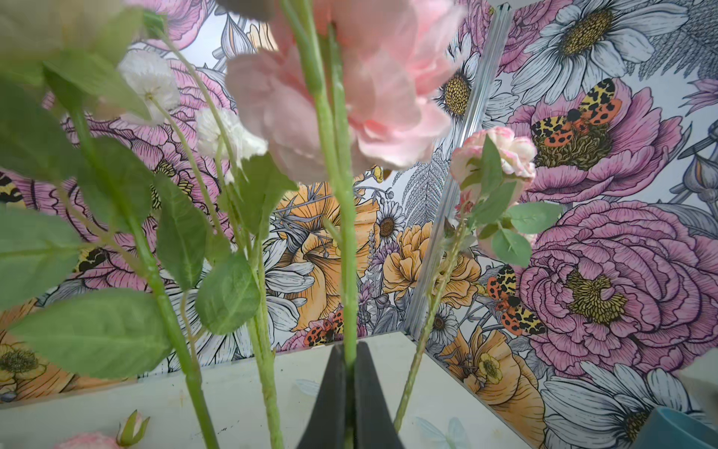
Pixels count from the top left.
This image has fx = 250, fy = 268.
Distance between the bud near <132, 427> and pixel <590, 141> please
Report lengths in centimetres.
Estimated: 92.7 centimetres.
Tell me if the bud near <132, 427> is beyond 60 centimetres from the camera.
no
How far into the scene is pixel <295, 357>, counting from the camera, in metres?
Maybe 0.569 metres.
